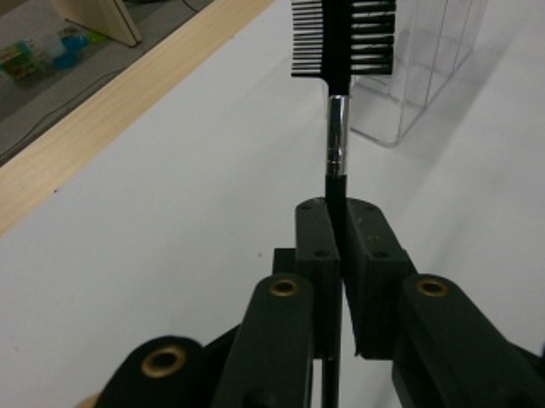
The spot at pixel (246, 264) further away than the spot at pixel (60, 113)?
no
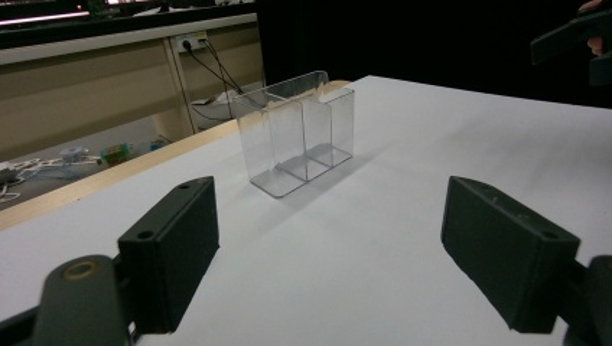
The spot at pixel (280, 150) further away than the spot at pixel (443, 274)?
yes
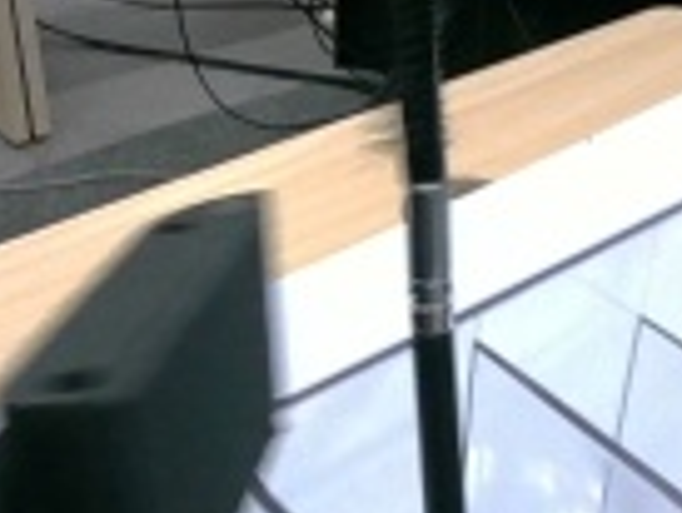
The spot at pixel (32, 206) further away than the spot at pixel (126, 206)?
yes
